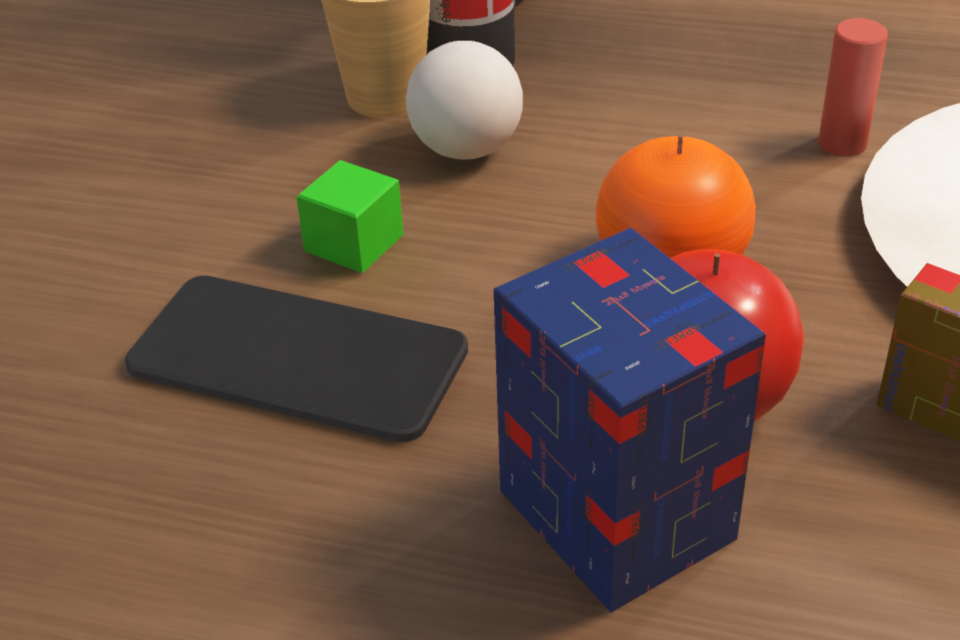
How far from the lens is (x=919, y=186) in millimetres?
734

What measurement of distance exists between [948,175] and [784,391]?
229 mm

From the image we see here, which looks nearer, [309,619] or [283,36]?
[309,619]

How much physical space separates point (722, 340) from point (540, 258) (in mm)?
237

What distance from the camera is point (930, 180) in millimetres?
739

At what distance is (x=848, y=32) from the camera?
29.03 inches

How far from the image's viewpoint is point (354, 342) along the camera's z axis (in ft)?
2.16

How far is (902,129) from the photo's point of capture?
76.8 centimetres

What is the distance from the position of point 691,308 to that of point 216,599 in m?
0.23

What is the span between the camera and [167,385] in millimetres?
648

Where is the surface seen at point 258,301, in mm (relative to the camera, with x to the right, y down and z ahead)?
(-112, -9, 683)

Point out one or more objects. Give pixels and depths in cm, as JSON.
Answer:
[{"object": "phone", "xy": [301, 357], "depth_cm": 65.0}, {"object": "block", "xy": [350, 215], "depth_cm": 68.7}]

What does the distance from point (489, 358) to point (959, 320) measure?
216 millimetres

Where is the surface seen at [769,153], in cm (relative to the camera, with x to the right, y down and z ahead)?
(16.7, -9.6, 78.3)

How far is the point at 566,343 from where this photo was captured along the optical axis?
19.32 inches

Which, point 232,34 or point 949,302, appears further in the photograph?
point 232,34

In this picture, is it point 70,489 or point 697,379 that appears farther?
point 70,489

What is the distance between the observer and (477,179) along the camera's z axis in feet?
2.53
